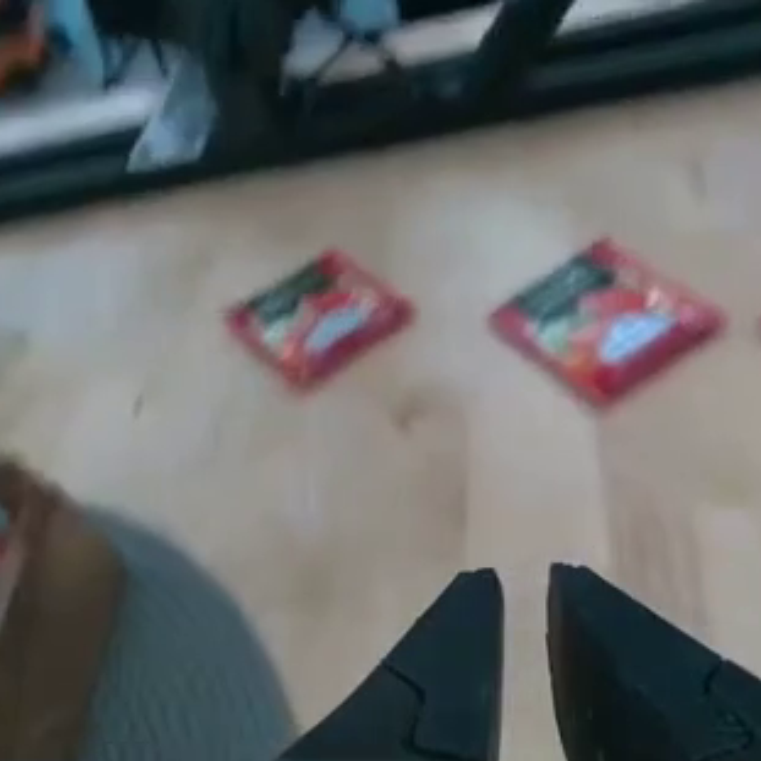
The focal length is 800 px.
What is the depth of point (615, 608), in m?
0.089
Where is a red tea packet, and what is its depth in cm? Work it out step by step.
Location: (329, 309)
Edges: (259, 355), (374, 280)
Apparent size = √((374 - 259)² + (355 - 280)²) = 137 px
Actual size ≈ 6.5 cm
Depth = focal length · actual size / apparent size = 800 · 6.5 / 137 = 38.0 cm
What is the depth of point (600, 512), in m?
0.264
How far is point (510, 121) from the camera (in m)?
0.452
